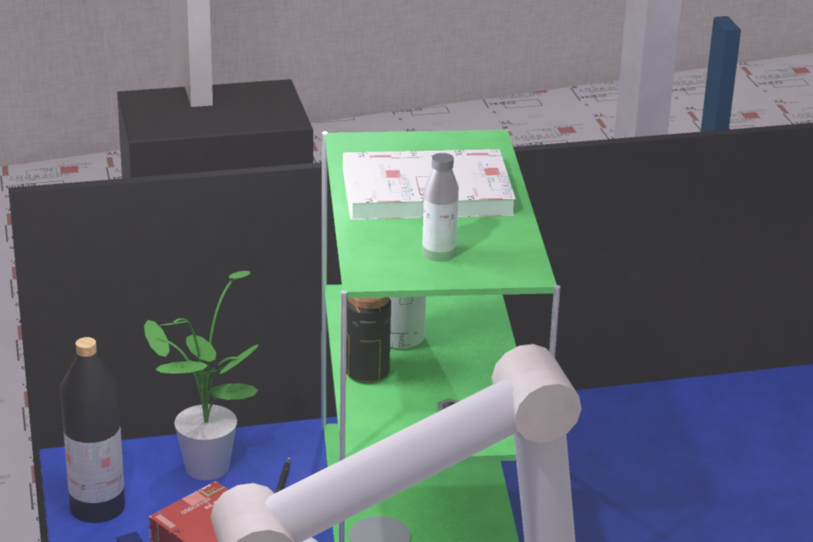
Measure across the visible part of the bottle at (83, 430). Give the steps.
True size ≈ 8.7 cm
Edge pixels: (63, 432), (120, 427)
Size in the image = √((120 − 63)² + (432 − 427)²) = 57 px
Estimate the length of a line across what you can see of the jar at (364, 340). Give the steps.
True size ≈ 6.4 cm
Edge pixels: (346, 340), (389, 340)
Size in the image = 389 − 346 = 43 px
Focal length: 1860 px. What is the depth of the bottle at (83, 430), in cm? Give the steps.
Distance = focal length × true size ÷ size in the image = 1860 × 8.7 ÷ 57 = 283.9 cm
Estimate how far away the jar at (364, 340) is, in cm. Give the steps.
Distance = focal length × true size ÷ size in the image = 1860 × 6.4 ÷ 43 = 276.8 cm
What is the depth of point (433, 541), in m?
2.921
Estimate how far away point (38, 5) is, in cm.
555.4
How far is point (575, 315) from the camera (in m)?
3.617
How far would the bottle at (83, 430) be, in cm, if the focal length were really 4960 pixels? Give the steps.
Distance = focal length × true size ÷ size in the image = 4960 × 8.7 ÷ 57 = 757.1 cm
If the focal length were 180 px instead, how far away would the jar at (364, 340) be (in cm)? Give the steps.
Distance = focal length × true size ÷ size in the image = 180 × 6.4 ÷ 43 = 26.8 cm
